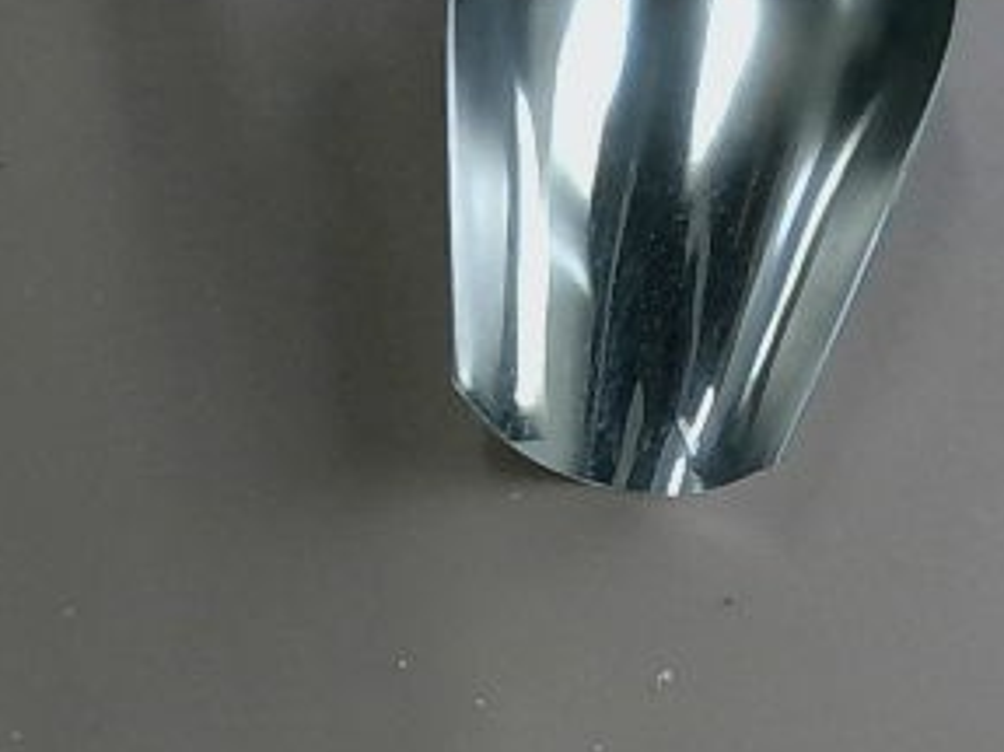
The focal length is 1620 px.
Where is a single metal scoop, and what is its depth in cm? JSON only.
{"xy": [687, 148], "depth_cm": 32.4}
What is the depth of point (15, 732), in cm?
34.7
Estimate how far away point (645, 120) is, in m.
0.324
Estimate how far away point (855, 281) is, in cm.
32.6
